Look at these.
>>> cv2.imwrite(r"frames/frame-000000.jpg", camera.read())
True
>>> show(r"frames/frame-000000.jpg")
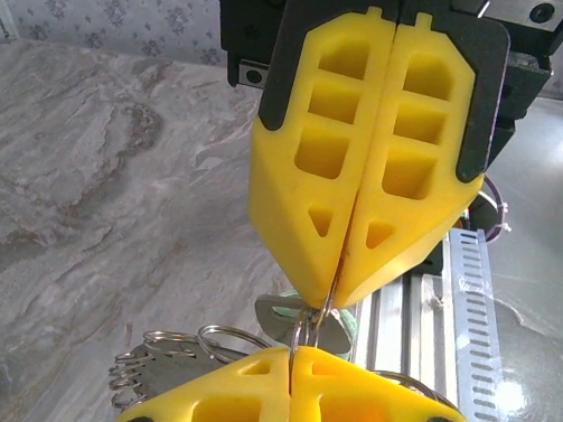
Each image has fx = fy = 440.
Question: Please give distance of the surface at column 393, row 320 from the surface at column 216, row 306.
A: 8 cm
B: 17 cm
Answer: B

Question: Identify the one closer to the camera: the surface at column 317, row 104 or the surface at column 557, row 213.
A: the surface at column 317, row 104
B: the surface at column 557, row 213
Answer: A

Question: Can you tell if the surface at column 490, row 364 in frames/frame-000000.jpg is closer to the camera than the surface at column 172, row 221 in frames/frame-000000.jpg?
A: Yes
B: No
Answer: A

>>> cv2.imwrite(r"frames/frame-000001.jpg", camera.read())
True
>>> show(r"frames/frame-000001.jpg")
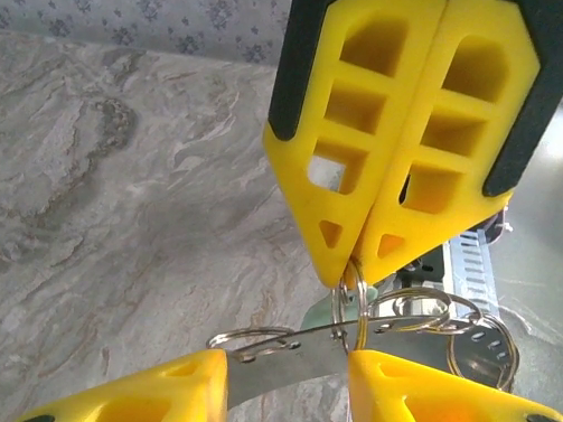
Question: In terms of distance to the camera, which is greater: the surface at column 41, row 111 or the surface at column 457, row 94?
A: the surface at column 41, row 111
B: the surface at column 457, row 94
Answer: A

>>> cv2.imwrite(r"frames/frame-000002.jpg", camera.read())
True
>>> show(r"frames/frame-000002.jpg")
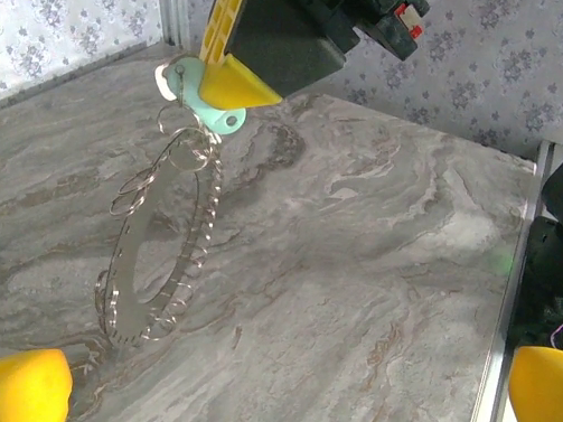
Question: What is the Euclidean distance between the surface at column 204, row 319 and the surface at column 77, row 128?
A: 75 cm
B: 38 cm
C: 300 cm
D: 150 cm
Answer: B

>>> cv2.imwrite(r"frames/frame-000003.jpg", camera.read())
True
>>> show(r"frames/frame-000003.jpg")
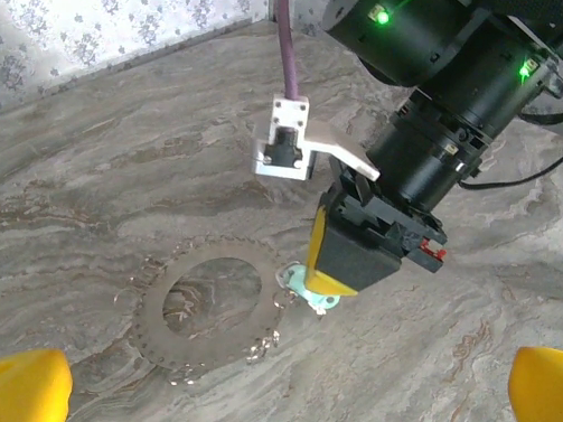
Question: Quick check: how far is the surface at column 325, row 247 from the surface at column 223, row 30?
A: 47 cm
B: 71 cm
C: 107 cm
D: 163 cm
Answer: B

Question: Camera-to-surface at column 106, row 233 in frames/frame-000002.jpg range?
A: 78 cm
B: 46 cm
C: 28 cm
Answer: B

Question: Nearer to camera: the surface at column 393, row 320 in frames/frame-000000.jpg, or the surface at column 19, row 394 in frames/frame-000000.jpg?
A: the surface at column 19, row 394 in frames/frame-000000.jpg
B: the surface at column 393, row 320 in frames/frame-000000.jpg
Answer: A

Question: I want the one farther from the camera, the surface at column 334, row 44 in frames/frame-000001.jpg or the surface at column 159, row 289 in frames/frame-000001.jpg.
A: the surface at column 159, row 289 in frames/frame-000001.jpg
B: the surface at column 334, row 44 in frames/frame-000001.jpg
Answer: A

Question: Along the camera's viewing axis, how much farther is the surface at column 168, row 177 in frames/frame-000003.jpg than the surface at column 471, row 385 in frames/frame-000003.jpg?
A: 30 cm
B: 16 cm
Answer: B

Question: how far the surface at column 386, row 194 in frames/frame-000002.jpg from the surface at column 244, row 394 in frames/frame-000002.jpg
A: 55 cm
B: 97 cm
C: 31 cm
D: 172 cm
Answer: C

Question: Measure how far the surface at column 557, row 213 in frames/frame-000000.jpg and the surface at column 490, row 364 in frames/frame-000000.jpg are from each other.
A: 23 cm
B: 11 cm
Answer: A

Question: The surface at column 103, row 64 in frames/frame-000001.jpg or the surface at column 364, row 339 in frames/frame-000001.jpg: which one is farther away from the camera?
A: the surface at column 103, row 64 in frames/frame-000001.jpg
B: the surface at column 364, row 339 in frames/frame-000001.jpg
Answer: A

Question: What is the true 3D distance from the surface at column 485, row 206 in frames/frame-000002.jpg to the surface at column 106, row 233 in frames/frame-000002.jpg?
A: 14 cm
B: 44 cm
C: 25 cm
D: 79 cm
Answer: B

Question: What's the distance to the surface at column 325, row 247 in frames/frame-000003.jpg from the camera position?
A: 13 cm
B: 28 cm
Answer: B

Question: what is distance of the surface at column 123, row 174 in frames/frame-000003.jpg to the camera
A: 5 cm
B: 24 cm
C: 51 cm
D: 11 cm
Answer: C

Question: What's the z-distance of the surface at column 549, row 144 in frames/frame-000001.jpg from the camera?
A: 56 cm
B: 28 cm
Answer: A

